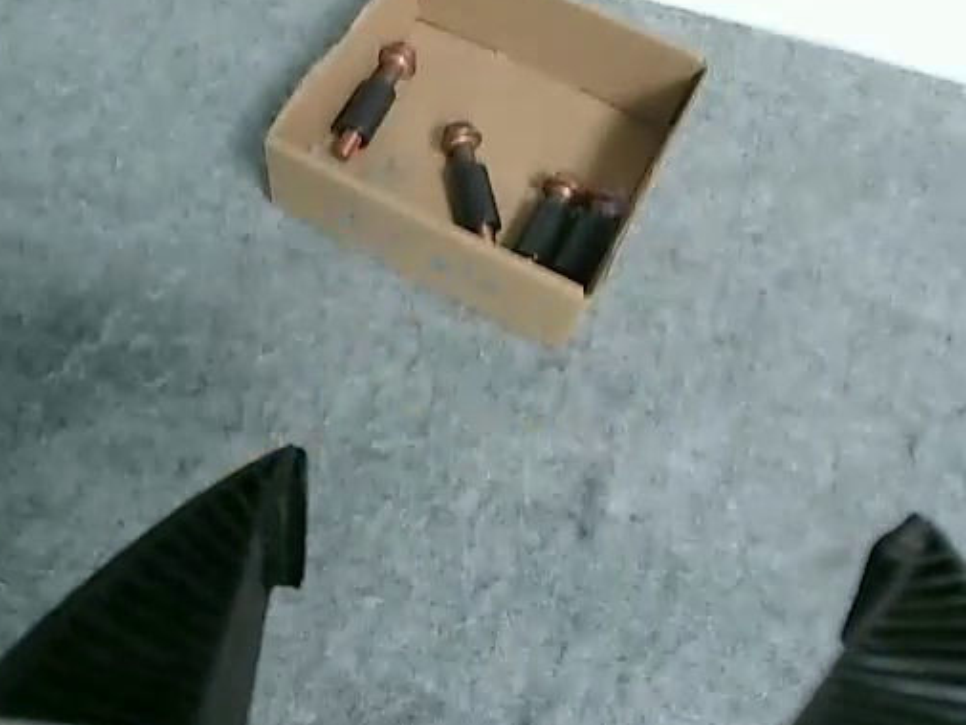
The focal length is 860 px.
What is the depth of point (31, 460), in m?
0.35
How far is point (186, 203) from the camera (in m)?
0.41
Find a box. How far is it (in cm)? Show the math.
Pixel: (412, 243)
Edge pixels: (326, 53), (634, 207)
Size in the image = sqrt((634 - 326)^2 + (207 - 53)^2) = 344 px
Actual size ≈ 15.9 cm
Depth = focal length * actual size / size in the image = 860 * 15.9 / 344 = 39.8 cm
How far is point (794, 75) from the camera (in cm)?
46.7
